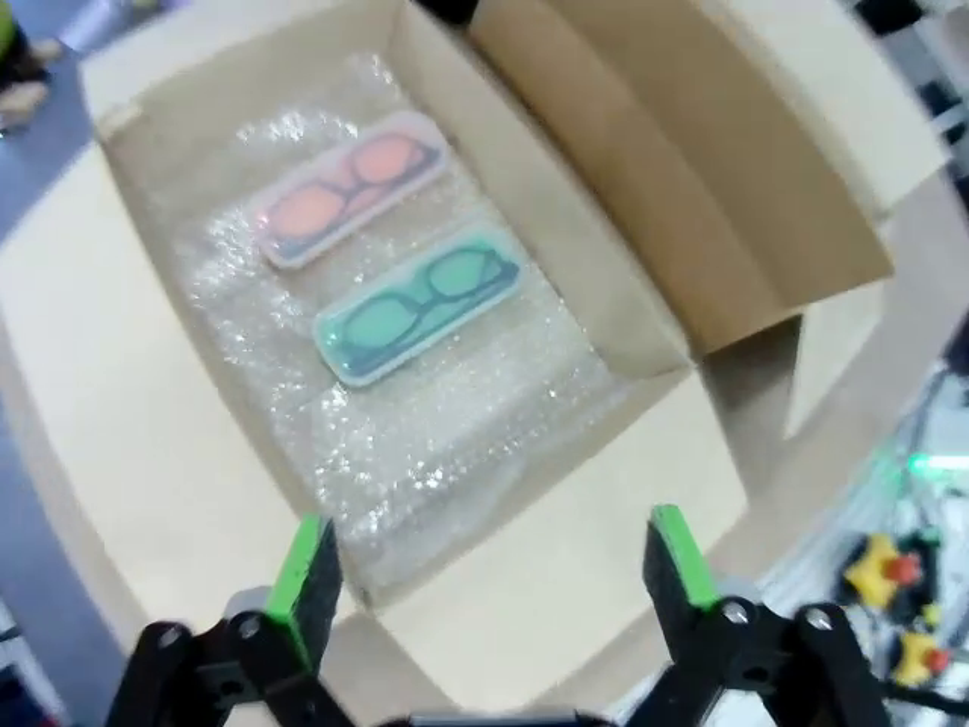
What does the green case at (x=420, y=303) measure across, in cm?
About 6.4 centimeters
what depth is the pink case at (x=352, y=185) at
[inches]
About 16.3 inches
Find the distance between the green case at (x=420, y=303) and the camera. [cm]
About 39.0 centimeters
